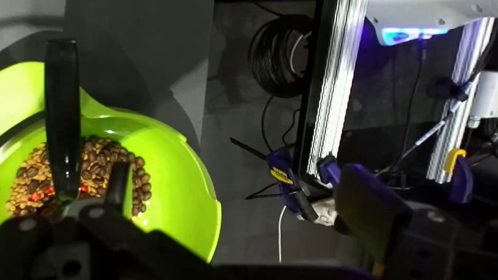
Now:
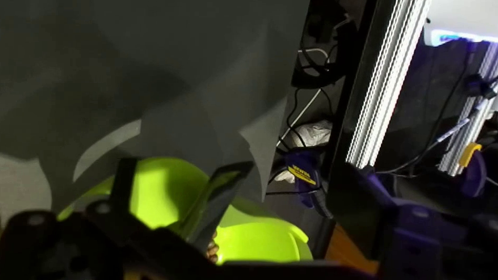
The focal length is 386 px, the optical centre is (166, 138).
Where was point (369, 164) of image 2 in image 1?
[331, 154]
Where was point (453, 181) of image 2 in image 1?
[440, 188]
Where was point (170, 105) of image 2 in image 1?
[97, 54]
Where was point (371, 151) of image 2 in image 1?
[331, 143]
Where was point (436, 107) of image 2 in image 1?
[406, 108]
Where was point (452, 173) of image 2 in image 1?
[439, 181]
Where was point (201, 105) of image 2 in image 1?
[125, 58]
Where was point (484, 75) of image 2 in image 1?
[457, 78]
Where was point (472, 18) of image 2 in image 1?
[408, 13]
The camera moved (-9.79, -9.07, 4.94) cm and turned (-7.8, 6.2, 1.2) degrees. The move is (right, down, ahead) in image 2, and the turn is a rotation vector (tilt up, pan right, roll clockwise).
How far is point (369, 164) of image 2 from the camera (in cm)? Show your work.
Match in image 1: (331, 154)
Lens distortion: small
Corrected for the turn = (331, 154) rotated by (7.8, -6.2, -1.2) degrees = (284, 99)
Parallax in x = 284 - 369 = -85 px
Pixels from centre = 284 - 166 = 118 px
Depth = (focal length · move right - pixels from centre · move ahead) / parallax = (386 · (-9.79) - 118 · 4.94) / (-85) = (-3778.94 - 582.92) / (-85) = -4361.86 / (-85) = 51.3 cm
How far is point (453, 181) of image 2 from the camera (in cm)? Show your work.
Match in image 1: (440, 188)
Lens distortion: small
Corrected for the turn = (440, 188) rotated by (7.8, -6.2, -1.2) degrees = (380, 129)
Parallax in x = 380 - 453 = -73 px
Pixels from centre = 380 - 166 = 214 px
Depth = (focal length · move right - pixels from centre · move ahead) / parallax = (386 · (-9.79) - 214 · 4.94) / (-73) = (-3778.94 - 1057.16) / (-73) = -4836.1 / (-73) = 66.2 cm
